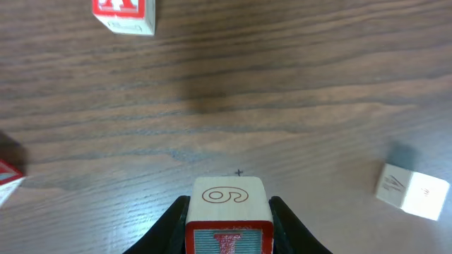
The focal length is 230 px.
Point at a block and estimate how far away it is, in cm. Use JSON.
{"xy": [229, 219], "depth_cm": 7.6}
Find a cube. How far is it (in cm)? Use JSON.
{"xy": [410, 190], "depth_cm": 16.8}
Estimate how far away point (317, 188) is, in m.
0.190
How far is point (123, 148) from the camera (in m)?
0.170
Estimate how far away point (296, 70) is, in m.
0.180
